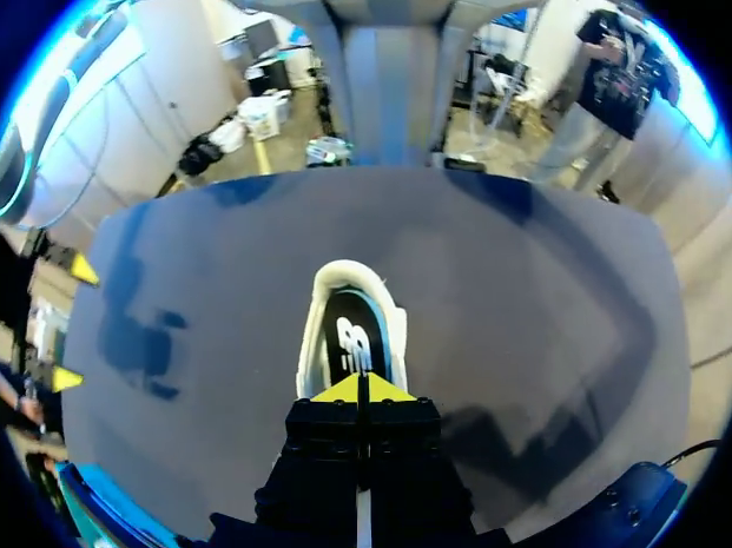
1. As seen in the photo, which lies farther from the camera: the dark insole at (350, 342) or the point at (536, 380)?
The point at (536, 380) is farther.
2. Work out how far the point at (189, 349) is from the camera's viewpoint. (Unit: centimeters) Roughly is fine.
Maybe 26 centimeters.
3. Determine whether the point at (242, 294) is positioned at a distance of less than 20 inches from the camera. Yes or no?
Yes.
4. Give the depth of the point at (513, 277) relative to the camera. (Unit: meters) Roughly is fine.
That's 0.28 meters.
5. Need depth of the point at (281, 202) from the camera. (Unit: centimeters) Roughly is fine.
Roughly 36 centimeters from the viewpoint.
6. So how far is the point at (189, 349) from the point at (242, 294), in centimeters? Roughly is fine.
roughly 11 centimeters
